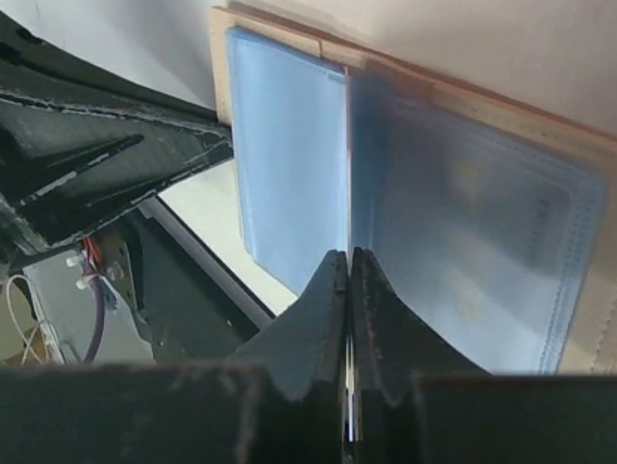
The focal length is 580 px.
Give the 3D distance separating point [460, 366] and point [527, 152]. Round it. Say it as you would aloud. seven centimetres
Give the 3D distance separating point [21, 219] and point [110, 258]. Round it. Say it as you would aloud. twenty-two centimetres
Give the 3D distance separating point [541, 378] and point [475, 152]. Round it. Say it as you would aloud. eleven centimetres
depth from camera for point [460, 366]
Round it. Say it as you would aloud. eight centimetres
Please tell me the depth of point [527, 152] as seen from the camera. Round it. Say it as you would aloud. thirteen centimetres
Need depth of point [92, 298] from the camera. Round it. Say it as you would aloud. fifty-five centimetres
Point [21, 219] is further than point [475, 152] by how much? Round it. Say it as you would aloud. eight centimetres
